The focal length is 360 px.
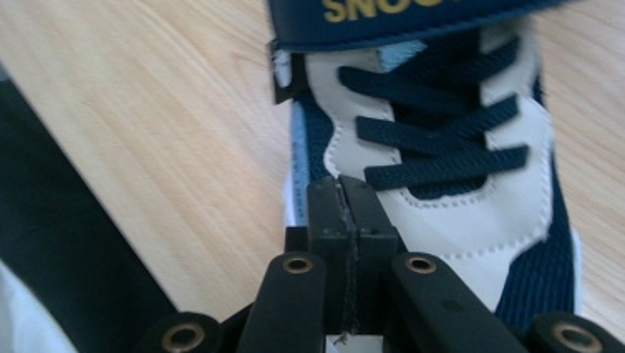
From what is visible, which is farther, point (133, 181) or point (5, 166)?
point (5, 166)

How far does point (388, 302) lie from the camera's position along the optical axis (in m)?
0.076

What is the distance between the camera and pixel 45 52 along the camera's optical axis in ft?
0.718

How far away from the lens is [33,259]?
0.233 m

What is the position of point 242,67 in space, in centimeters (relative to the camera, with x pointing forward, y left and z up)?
(19.6, 3.8, 5.9)

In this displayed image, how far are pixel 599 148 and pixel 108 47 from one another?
260 mm

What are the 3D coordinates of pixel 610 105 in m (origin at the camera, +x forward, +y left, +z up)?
(0.162, -0.133, 0.032)

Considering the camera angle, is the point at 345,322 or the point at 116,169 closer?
the point at 345,322

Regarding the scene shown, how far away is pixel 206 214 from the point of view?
6.40 inches

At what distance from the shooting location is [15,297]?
0.729 feet

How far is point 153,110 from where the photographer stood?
0.191 metres

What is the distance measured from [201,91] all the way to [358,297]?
0.151 meters

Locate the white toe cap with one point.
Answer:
(455, 219)

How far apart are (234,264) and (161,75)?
117mm

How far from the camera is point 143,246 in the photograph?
16.0cm

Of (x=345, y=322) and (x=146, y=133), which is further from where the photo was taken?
(x=146, y=133)

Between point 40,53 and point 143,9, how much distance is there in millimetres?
69

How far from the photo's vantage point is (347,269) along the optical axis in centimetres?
7.9
